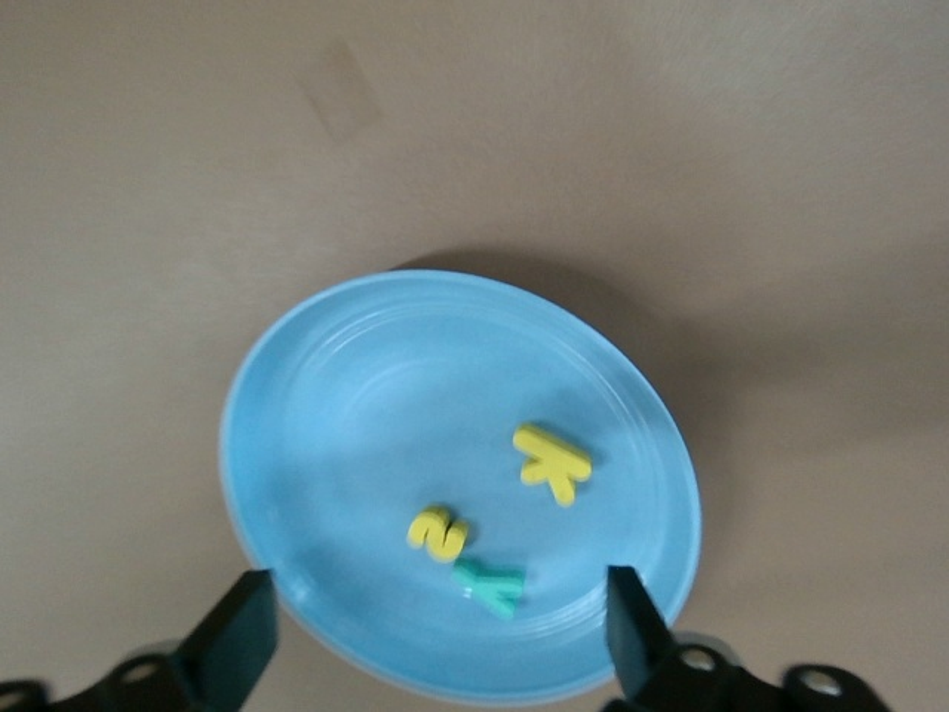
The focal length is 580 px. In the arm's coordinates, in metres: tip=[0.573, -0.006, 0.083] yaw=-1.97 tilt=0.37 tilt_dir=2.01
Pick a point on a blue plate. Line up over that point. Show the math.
Blue plate: at (343, 402)
Spot straight below the gripper: (501, 448)
Error right in the image ≈ -0.069 m
Error up in the image ≈ 0.014 m
Image right, in the arm's axes = (cos(yaw), sin(yaw)) = (cos(-1.97), sin(-1.97)) = (-0.389, -0.921)
Image up, in the arm's axes = (-sin(yaw), cos(yaw)) = (0.921, -0.389)
Move = error right × image right + error up × image up = -0.069 × (-0.389, -0.921) + 0.014 × (0.921, -0.389) = (0.040, 0.058) m
Goal = tip + move = (0.573, -0.006) + (0.040, 0.058) = (0.613, 0.052) m
Length of the move = √(0.040² + 0.058²) = 0.070 m
Already lined up (within 0.02 m)? 0.070 ≥ 0.02, so no
